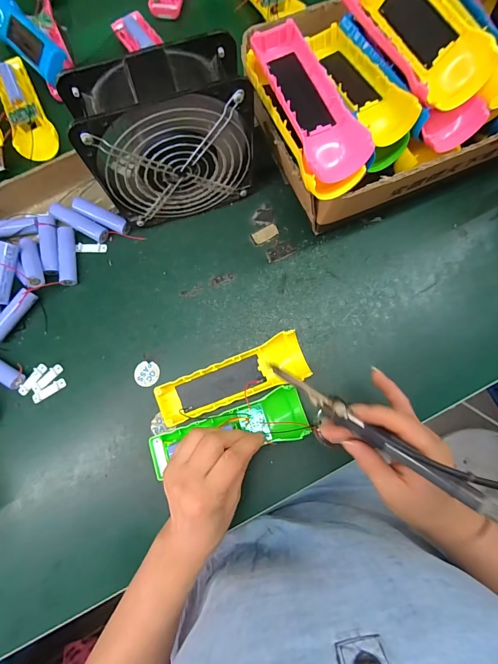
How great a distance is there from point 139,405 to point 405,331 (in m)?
0.298

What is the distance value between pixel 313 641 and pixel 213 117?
0.365 meters

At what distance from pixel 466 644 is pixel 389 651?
39 mm

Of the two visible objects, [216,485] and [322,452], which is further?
[322,452]

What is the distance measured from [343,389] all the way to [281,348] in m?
0.079

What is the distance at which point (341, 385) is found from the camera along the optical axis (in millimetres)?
348

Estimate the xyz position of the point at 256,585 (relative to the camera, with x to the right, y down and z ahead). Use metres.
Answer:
(0.005, 0.172, 0.222)

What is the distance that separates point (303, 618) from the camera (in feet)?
0.638

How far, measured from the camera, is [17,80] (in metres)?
0.413

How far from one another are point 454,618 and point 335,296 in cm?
27.0

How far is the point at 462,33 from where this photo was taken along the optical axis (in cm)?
27.3

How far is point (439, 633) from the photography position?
0.580 ft

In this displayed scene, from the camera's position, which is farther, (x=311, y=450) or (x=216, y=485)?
(x=311, y=450)

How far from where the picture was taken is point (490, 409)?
1.050m

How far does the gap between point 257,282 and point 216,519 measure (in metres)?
0.237

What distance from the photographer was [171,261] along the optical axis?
0.377 metres

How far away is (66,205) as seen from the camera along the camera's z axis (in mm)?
379

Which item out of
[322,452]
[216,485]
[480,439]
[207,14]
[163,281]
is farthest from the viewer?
[480,439]

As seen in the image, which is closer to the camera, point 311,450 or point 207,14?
point 311,450

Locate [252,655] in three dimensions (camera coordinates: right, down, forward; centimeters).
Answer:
(0.2, 18.0, 18.1)

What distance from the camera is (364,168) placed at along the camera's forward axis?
269mm

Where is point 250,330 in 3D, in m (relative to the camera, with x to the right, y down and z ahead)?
(0.001, -0.001, 0.361)

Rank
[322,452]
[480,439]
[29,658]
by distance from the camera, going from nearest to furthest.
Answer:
[322,452], [29,658], [480,439]
